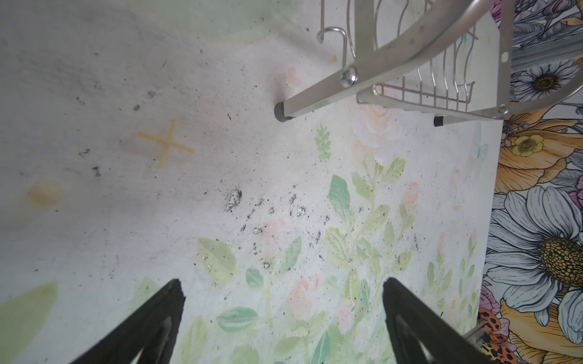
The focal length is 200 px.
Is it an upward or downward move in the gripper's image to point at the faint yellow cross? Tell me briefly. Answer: Should be up.
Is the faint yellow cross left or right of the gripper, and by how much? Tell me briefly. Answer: 79 millimetres left, approximately.
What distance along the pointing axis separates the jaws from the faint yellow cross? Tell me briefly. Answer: About 69 millimetres along the axis.
